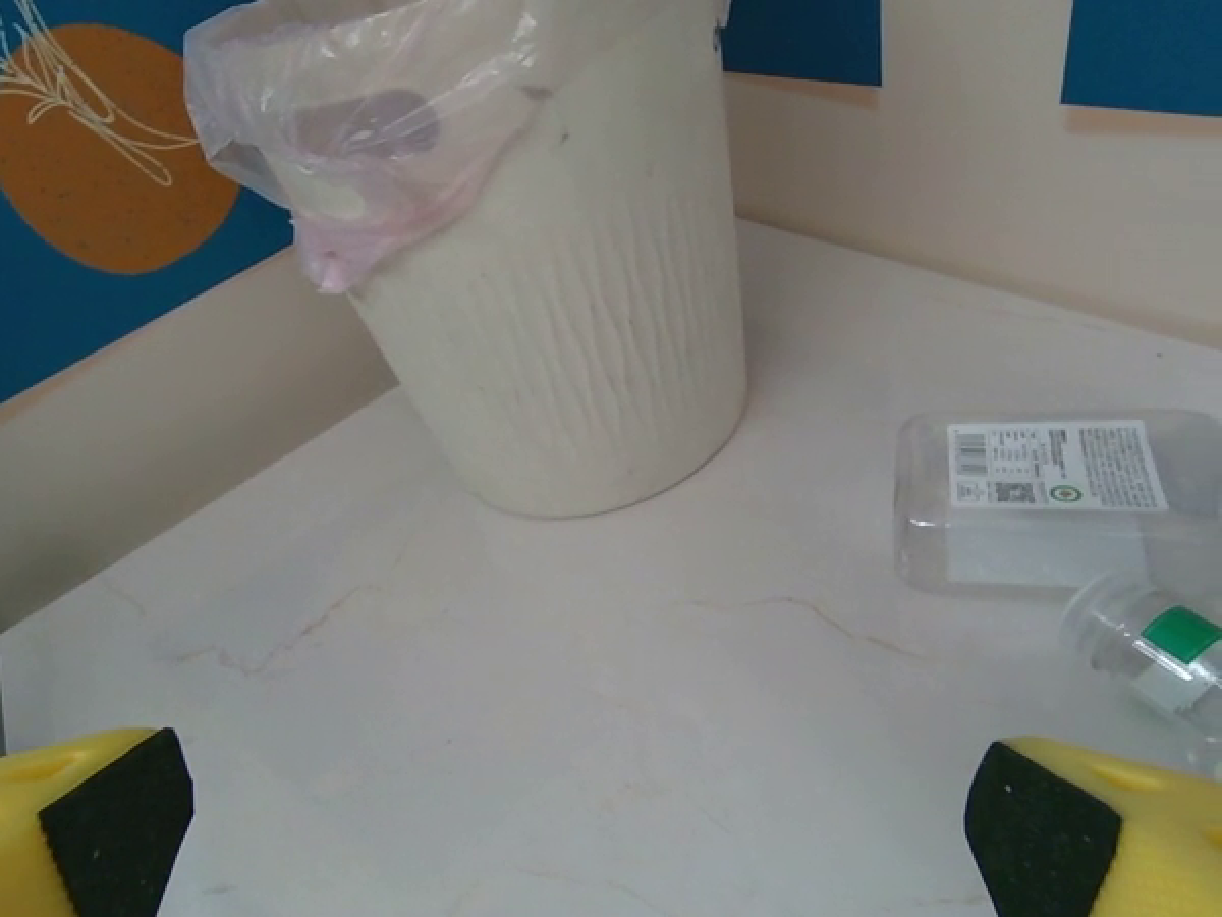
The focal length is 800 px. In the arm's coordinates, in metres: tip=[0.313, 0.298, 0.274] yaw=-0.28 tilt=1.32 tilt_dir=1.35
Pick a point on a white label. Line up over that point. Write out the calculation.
White label: at (1084, 465)
Spot straight below the gripper: below the image
Error right in the image ≈ 0.190 m
Error up in the image ≈ 0.235 m
Image right, in the arm's axes = (cos(yaw), sin(yaw)) = (cos(-0.28), sin(-0.28)) = (0.961, -0.276)
Image up, in the arm's axes = (-sin(yaw), cos(yaw)) = (0.276, 0.961)
Move = error right × image right + error up × image up = 0.190 × (0.961, -0.276) + 0.235 × (0.276, 0.961) = (0.247, 0.173) m
Goal = tip + move = (0.313, 0.298) + (0.247, 0.173) = (0.560, 0.471) m
Distance to move = √(0.247² + 0.173²) = 0.302 m
Lined up before moving (within 0.02 m)? 0.302 ≥ 0.02, so no
